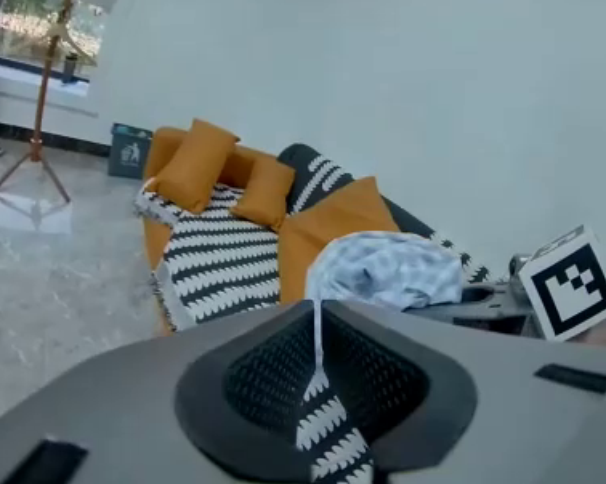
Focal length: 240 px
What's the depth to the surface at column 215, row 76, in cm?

131 centimetres

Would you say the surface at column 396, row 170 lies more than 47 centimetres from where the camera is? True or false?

True

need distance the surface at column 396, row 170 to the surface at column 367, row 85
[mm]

414 millimetres

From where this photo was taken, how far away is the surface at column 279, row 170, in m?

0.98 metres

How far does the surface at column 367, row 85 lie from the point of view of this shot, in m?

0.86 metres

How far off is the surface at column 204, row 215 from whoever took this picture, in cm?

74 centimetres

